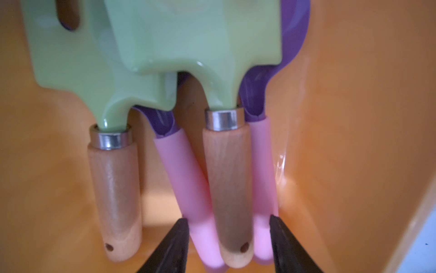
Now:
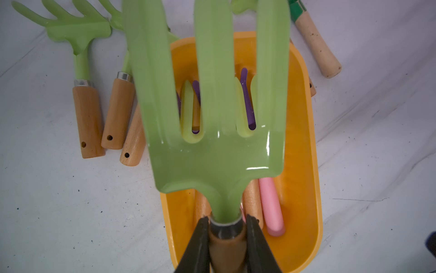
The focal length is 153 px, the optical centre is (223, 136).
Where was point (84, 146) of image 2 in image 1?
out of view
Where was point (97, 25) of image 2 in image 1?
out of view
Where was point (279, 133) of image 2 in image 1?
moved
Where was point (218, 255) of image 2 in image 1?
moved
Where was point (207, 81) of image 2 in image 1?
moved
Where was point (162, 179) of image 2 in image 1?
moved
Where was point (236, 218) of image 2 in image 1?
moved
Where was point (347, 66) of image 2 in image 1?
out of view
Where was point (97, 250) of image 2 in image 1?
out of view
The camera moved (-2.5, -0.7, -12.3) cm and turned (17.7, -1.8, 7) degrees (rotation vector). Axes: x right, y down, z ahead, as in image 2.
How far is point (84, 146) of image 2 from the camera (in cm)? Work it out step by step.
Match in image 1: out of view, so can't triangulate
Estimated depth ≈ 17.9 cm
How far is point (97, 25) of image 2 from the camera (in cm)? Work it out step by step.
Match in image 1: out of view, so can't triangulate
Estimated depth ≈ 18.5 cm
